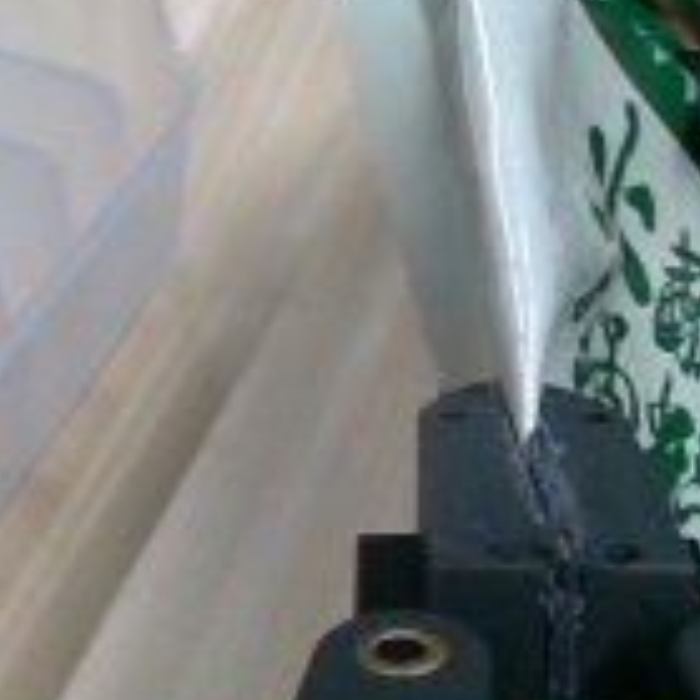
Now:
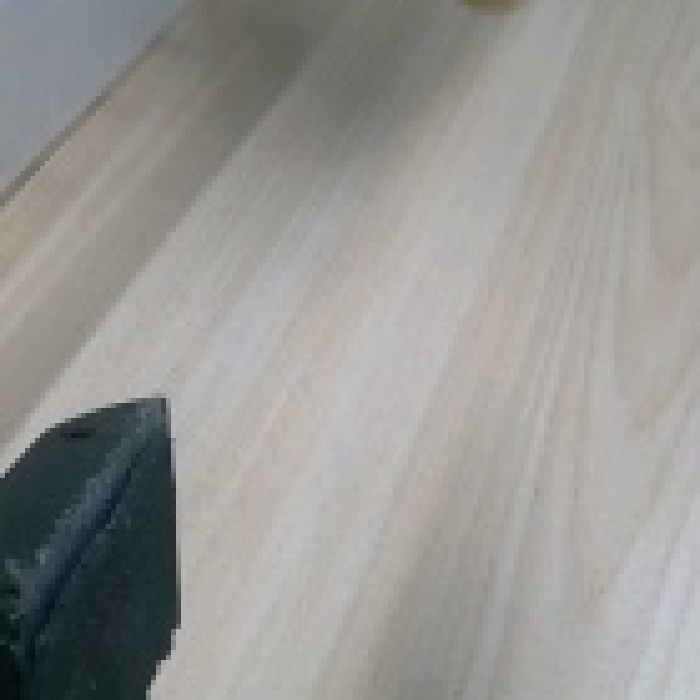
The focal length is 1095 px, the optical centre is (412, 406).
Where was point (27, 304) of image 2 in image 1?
[33, 613]
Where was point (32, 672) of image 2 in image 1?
on the gripper
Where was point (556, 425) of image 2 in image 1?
hidden
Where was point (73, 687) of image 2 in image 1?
on the gripper
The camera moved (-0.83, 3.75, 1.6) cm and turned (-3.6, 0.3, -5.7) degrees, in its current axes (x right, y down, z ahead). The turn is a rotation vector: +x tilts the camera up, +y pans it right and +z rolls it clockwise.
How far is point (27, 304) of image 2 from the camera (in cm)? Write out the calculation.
Match in image 1: (33, 613)
Lens distortion: small
With the camera's turn undone = (33, 613) rotated by (3.6, -0.3, 5.7) degrees = (15, 504)
Parallax in y = 504 - 304 = 200 px
Pixels from centre = 504 - 406 = 98 px
Depth = (focal length * move down - pixels from centre * move ahead) / parallax = (1095 * 3.75 - 98 * 1.6) / 200 = (4106.25 - 156.8) / 200 = 3949.45 / 200 = 19.7 cm
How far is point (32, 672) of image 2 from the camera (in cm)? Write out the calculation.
Match in image 1: it moves with the camera, so can't triangulate
Depth: about 7.0 cm
